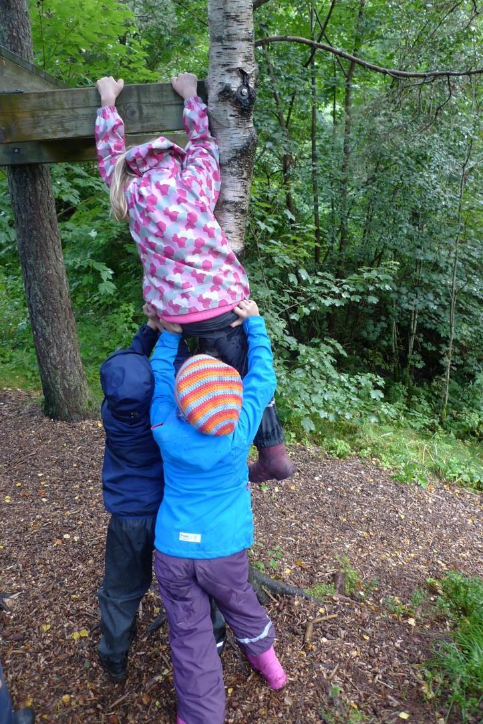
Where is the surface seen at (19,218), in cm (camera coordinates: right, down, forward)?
(-184, -119, 400)

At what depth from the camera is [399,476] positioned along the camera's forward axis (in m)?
4.57

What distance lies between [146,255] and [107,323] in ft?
13.5

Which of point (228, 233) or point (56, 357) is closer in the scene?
point (228, 233)

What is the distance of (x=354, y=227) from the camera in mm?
8859

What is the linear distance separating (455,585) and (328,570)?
76 centimetres

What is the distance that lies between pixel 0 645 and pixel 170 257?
210cm

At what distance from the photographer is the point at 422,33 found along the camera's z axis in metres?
6.93

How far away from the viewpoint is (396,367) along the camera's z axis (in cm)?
966

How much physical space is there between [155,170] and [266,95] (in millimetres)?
6285

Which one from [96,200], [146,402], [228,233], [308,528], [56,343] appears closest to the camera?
[146,402]

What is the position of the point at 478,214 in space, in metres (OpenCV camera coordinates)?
(3.89, -2.41, 7.91)

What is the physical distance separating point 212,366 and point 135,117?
133 cm

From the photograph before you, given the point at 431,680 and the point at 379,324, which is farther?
the point at 379,324

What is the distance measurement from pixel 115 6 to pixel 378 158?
447 centimetres

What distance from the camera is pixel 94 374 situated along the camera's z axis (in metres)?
5.78

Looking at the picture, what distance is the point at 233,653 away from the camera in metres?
2.45

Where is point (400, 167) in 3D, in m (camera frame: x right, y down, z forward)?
(2.48, -3.04, 7.53)

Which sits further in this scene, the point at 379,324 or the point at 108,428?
the point at 379,324

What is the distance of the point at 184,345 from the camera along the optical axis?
2381 mm

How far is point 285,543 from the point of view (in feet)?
10.7

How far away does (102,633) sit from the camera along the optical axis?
7.64ft

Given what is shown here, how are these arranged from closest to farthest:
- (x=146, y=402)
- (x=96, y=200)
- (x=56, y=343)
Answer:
(x=146, y=402), (x=56, y=343), (x=96, y=200)
